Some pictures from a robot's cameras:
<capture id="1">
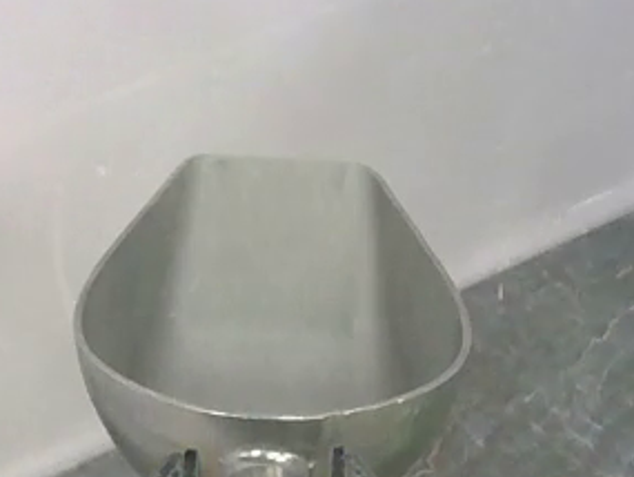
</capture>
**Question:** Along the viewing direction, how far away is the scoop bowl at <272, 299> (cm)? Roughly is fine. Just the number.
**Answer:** 20

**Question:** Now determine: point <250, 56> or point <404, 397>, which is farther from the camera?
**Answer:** point <250, 56>

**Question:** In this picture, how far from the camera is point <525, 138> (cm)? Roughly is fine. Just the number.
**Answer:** 62

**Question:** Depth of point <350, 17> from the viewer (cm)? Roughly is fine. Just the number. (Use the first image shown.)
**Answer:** 50

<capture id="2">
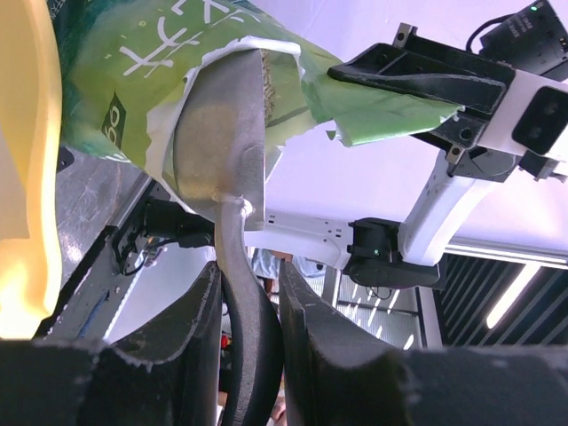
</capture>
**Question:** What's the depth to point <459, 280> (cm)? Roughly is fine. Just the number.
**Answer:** 426

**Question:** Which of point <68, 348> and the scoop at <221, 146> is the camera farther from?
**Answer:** scoop at <221, 146>

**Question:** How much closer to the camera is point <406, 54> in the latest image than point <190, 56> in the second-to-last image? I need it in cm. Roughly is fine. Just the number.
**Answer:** 18

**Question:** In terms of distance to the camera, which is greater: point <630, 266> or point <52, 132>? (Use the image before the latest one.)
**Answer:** point <630, 266>

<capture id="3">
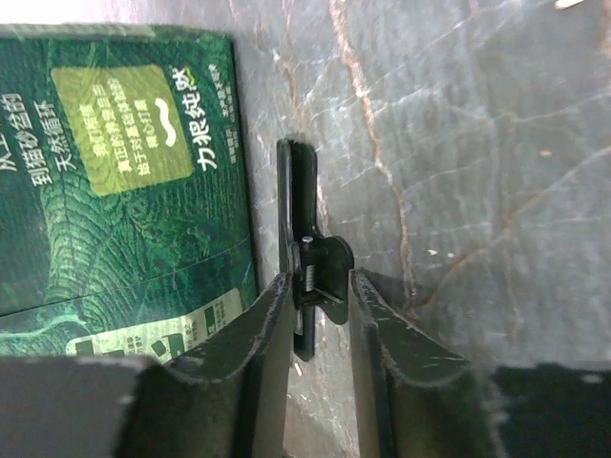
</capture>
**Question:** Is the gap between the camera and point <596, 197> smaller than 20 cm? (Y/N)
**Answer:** Y

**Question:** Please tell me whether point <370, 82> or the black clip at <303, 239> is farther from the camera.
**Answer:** black clip at <303, 239>

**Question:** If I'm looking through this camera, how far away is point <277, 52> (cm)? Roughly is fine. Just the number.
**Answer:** 16

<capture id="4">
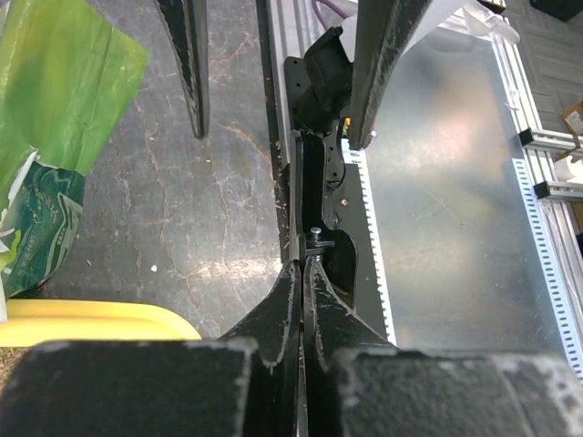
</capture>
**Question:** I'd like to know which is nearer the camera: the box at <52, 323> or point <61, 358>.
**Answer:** point <61, 358>

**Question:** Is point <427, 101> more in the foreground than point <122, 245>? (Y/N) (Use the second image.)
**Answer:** Y

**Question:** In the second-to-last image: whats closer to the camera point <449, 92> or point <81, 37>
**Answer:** point <449, 92>

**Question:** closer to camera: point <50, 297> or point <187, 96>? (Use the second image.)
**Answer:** point <187, 96>

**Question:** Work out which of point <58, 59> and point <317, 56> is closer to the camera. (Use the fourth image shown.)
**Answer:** point <58, 59>

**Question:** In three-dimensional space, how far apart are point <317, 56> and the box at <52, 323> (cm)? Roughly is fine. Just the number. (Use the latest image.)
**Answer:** 38

